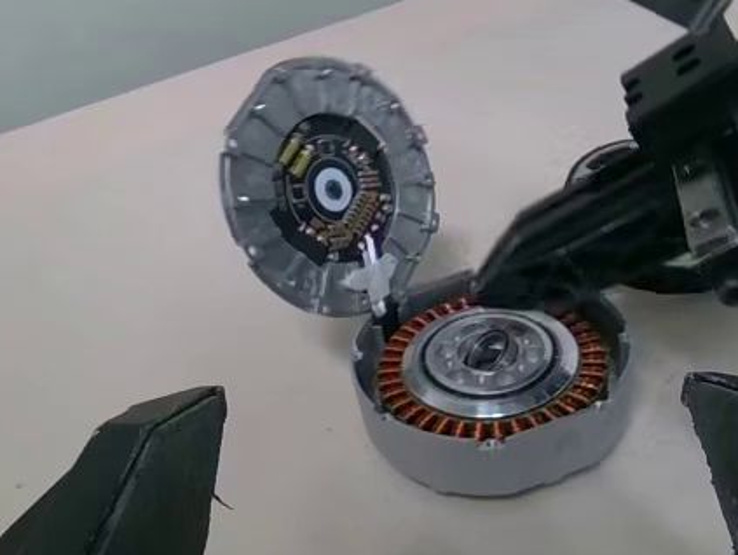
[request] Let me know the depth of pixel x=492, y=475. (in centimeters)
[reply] ~17.8 centimeters.
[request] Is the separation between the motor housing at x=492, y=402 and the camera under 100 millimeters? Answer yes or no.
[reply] No.
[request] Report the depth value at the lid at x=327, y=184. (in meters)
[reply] ~0.214 meters.
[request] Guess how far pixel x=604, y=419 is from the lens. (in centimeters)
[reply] ~18.2 centimeters.
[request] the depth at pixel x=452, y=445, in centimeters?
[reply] ~17.6 centimeters.
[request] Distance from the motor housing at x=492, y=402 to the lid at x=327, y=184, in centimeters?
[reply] ~8.2 centimeters.
